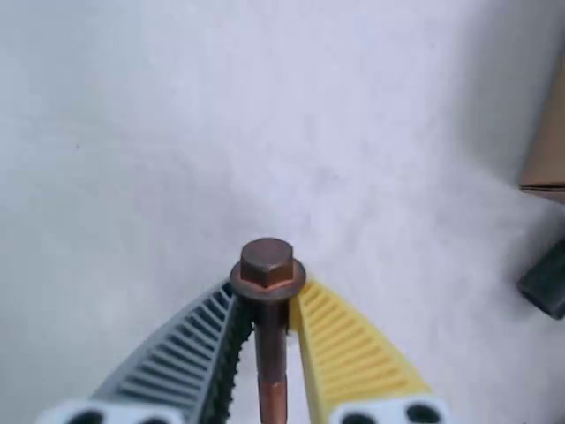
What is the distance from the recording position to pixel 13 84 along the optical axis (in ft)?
0.567

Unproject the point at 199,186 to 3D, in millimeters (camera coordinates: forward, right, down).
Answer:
(168, -36, -11)

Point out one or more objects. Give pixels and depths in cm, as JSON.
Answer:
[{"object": "table", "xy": [176, 132], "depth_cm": 16.9}, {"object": "bolt", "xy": [267, 263], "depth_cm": 11.0}]

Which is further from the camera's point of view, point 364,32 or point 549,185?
point 364,32

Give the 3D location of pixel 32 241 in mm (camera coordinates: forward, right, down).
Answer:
(171, -107, 12)

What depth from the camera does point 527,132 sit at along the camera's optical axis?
161mm

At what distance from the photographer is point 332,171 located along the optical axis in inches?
6.52

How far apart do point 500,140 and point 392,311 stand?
8.2 cm

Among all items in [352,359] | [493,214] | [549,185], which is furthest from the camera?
[493,214]

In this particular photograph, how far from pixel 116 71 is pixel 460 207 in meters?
0.155

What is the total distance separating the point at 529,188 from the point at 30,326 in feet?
0.689

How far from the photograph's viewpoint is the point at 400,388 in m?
0.082

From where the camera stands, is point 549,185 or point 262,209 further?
point 262,209

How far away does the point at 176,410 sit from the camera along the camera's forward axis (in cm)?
7.7

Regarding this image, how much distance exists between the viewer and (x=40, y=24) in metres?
0.173

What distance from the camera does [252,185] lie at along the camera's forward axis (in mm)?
167

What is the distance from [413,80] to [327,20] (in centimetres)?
4.4

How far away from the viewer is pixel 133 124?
17.0 centimetres
